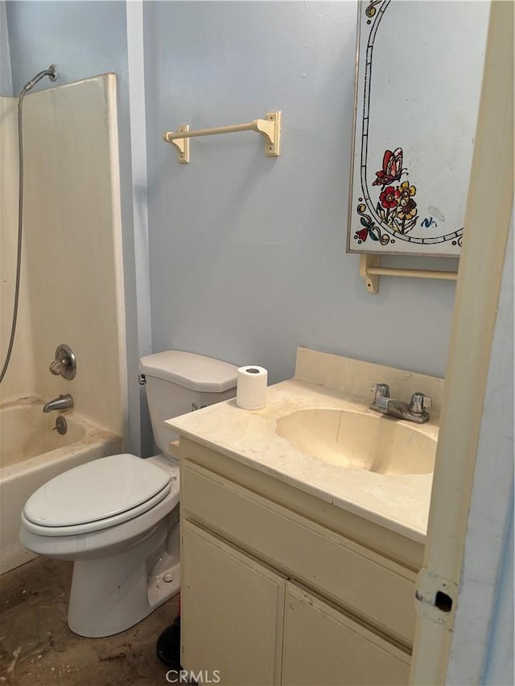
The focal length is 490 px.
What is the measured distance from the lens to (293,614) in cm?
104

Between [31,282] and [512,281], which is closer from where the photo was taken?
[512,281]

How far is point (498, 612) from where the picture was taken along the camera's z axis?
393mm

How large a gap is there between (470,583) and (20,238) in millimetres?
2324

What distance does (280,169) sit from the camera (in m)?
1.49

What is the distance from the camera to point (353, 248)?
1324mm

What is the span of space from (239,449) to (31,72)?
1979mm

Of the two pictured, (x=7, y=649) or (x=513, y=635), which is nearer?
(x=513, y=635)

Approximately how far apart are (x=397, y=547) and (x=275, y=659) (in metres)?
0.47

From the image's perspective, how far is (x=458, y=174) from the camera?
112 centimetres

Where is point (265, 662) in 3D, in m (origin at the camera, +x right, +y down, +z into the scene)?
(0.02, 0.73, 1.12)

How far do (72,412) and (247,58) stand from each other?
1641 millimetres

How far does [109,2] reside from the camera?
5.70 feet

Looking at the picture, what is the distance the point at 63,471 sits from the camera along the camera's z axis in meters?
1.92

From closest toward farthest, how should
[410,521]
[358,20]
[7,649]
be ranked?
[410,521]
[358,20]
[7,649]

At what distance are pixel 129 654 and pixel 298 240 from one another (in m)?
1.37

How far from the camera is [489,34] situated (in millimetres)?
362

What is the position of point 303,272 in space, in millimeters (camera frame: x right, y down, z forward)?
(141, -216, 1507)

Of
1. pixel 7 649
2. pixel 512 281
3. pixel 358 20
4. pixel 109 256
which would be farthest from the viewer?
pixel 109 256

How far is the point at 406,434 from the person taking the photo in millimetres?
1219

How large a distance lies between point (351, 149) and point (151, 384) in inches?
40.3

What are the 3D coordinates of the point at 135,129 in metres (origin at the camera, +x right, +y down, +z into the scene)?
(-0.45, -0.79, 1.82)

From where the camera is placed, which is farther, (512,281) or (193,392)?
(193,392)
